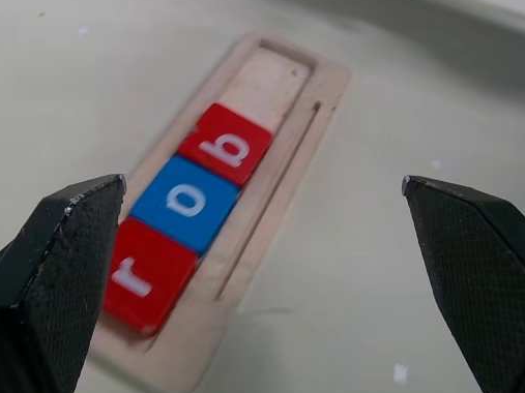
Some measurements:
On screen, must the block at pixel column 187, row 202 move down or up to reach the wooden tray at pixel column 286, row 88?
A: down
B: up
B

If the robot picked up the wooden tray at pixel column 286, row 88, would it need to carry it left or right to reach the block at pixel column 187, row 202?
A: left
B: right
A

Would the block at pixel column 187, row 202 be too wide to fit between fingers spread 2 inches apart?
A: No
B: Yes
A

